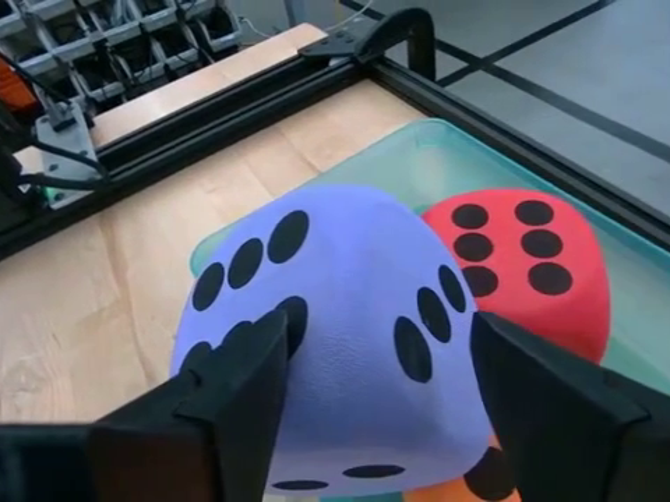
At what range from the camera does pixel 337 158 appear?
1.224ft

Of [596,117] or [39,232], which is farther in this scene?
[596,117]

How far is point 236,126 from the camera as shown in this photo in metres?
0.404

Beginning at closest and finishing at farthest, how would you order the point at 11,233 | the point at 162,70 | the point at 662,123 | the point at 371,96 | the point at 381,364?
the point at 381,364
the point at 11,233
the point at 371,96
the point at 662,123
the point at 162,70

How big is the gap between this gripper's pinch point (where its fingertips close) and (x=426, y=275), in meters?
0.033

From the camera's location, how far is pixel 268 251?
130mm

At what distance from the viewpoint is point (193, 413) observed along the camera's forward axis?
61 mm

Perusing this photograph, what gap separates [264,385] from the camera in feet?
0.272

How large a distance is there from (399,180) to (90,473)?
0.322m

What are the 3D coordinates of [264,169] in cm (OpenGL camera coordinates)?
(-5.9, 6.8, -37.8)

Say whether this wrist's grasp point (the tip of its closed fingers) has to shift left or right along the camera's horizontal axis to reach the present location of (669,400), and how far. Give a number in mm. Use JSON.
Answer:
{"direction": "right", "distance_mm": 37}

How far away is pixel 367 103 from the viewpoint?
41.4cm

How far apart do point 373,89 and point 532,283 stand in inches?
11.75

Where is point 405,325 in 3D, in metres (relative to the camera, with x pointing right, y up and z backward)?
(0.018, -0.019, -0.116)

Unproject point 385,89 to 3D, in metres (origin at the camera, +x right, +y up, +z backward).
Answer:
(0.047, 0.150, -0.423)

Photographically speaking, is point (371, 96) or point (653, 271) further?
point (371, 96)

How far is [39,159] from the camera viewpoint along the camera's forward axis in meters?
0.407

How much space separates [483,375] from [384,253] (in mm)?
41

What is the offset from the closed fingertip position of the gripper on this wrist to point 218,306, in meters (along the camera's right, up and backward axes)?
(-0.044, 0.003, -0.024)

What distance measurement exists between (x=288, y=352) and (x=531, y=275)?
0.121m

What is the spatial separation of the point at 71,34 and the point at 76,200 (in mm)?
1647

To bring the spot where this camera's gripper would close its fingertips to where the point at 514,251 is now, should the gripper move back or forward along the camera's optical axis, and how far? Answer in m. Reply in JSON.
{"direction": "forward", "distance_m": 0.081}

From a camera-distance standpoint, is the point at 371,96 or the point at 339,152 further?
the point at 371,96

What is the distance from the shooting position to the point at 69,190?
381 millimetres

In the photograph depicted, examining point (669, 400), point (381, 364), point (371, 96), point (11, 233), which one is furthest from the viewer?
point (371, 96)

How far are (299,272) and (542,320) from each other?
0.352 ft

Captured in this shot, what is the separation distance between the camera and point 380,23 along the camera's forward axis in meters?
0.452
